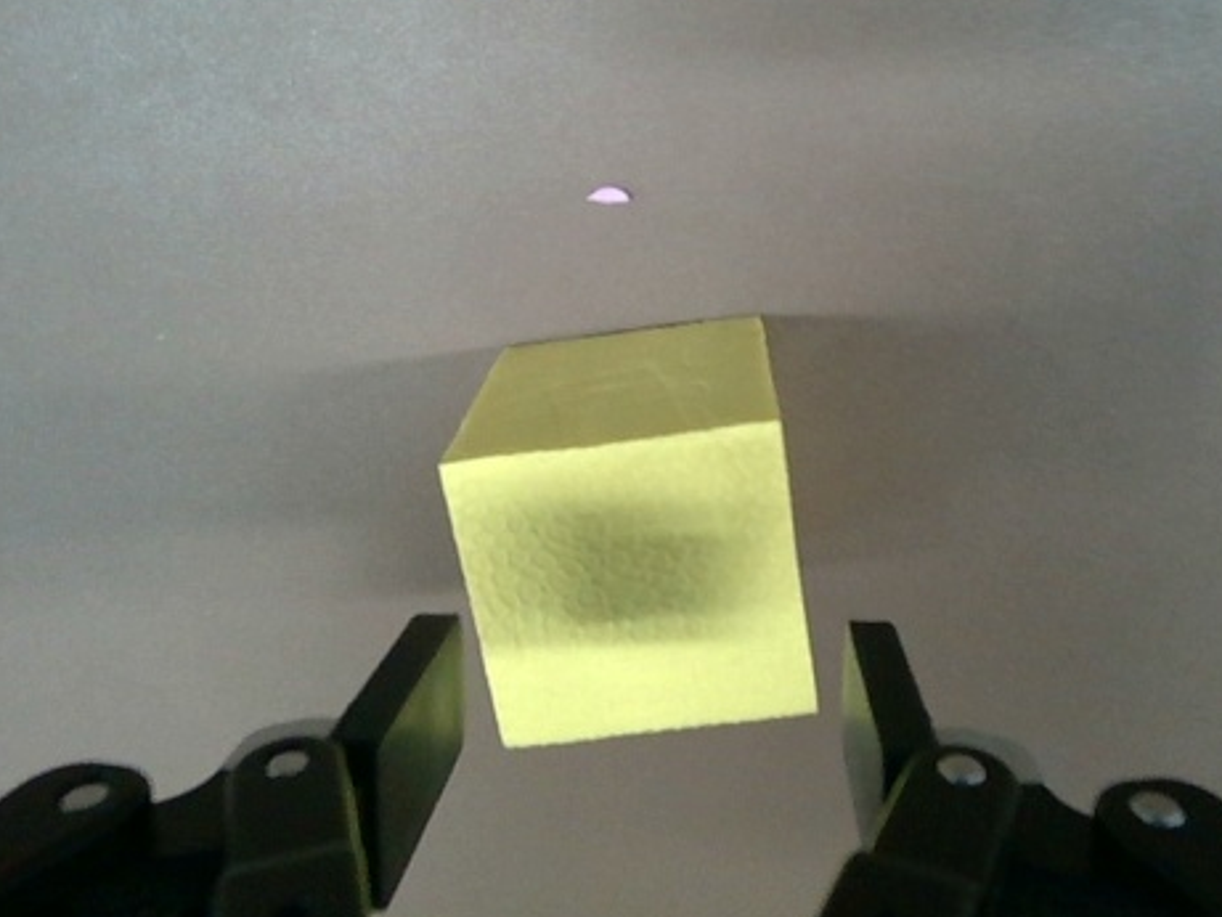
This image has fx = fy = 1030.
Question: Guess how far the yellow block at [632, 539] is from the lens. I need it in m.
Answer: 0.183

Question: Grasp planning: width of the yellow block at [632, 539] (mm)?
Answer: 60

